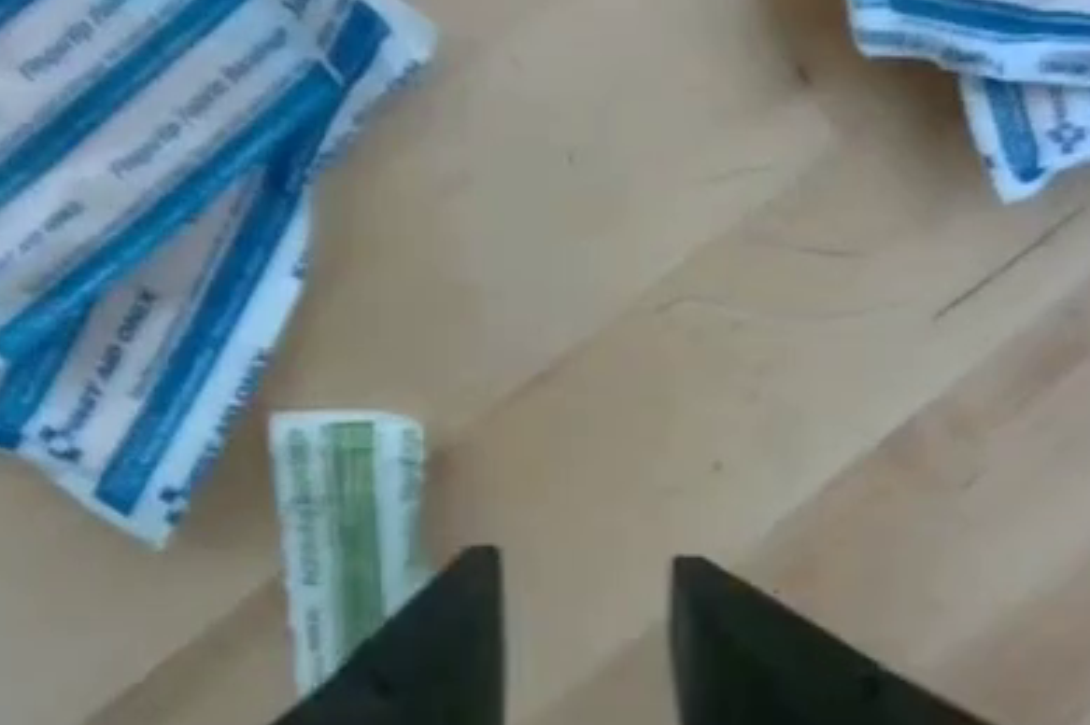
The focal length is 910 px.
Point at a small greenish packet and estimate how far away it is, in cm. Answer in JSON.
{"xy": [343, 516], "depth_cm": 13.6}
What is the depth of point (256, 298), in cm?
12.6
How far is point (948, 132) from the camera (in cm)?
14.5
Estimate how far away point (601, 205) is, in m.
0.136
